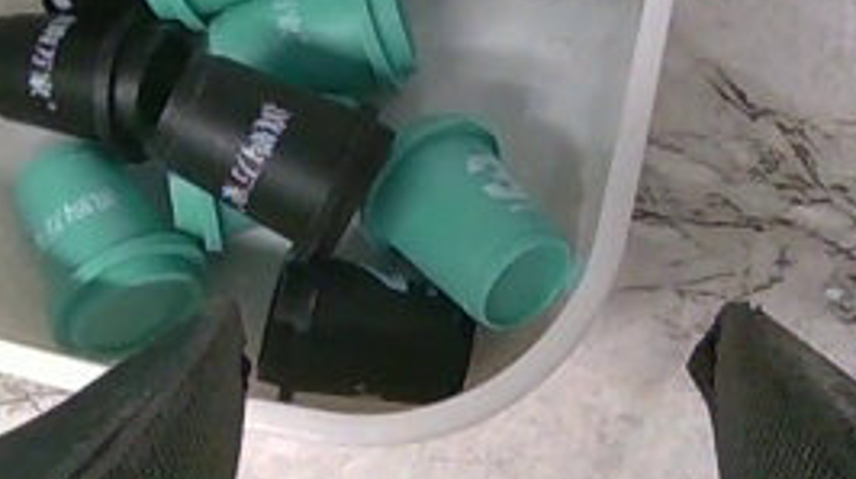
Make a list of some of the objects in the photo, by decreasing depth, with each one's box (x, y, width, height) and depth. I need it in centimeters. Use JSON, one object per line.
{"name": "teal cup", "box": [364, 116, 215, 215], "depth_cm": 26.7}
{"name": "teal cup", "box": [13, 145, 193, 215], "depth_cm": 26.6}
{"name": "black cup", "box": [257, 260, 219, 145], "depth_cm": 26.4}
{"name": "black cup", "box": [151, 55, 245, 202], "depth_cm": 24.9}

